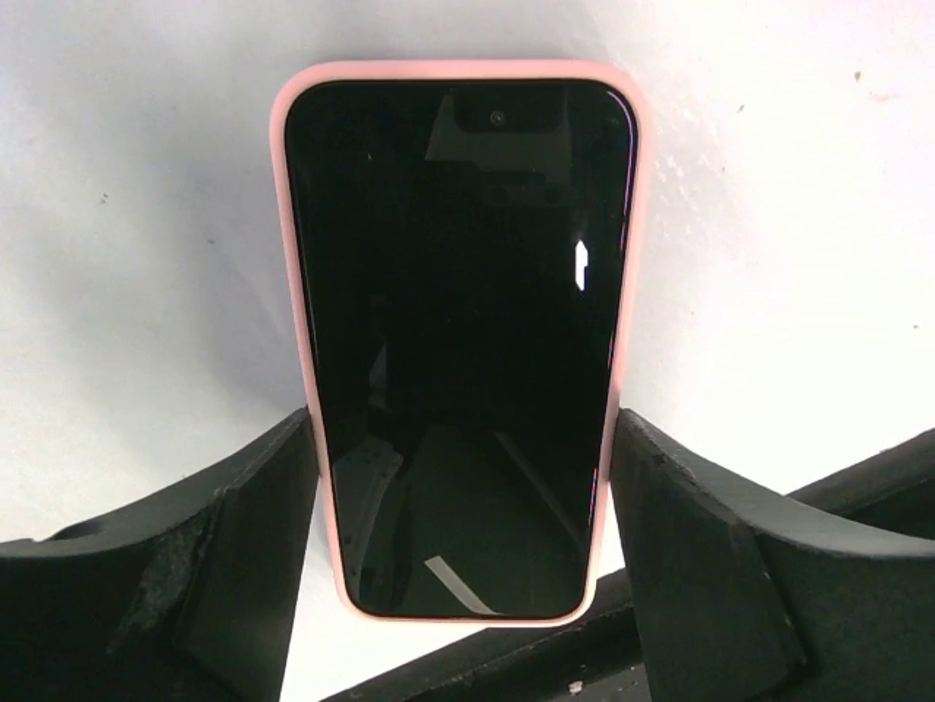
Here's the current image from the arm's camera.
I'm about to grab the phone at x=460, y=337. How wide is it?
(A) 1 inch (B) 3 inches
(B) 3 inches

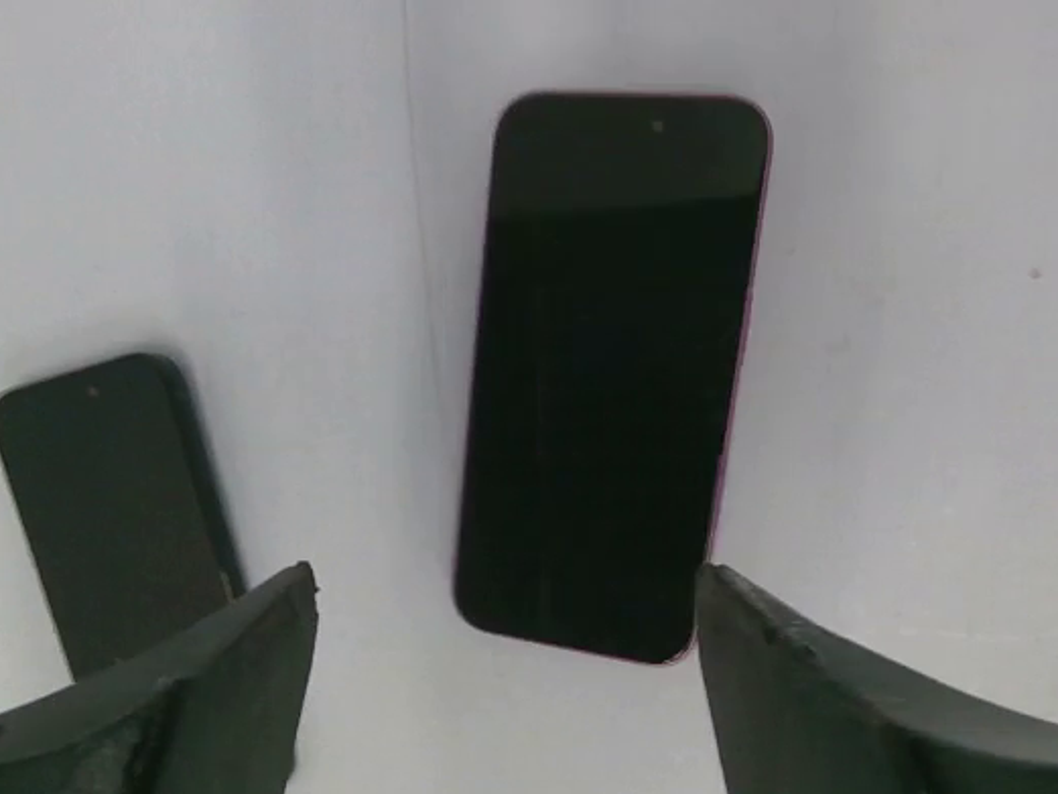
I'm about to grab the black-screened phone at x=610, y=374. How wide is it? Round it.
3 inches

